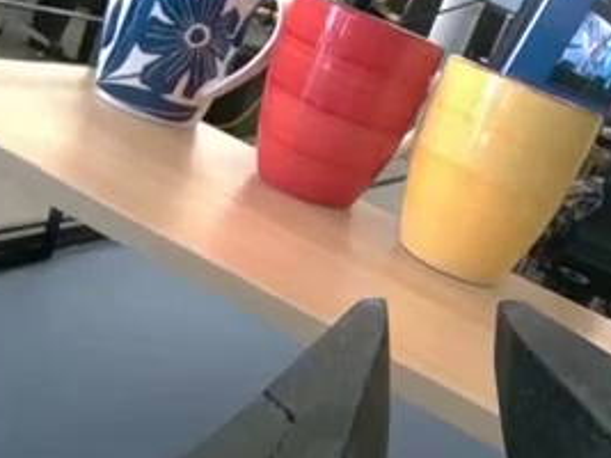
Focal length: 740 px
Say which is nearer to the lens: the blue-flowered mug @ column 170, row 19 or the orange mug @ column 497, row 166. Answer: The orange mug
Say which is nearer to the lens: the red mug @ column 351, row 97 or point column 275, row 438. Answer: Point column 275, row 438
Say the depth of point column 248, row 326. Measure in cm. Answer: 57.6 cm
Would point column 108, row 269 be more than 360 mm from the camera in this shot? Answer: Yes
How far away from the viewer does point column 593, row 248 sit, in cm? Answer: 65.8 cm
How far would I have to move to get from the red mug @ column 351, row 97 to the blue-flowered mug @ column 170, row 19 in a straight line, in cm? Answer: 12.1 cm
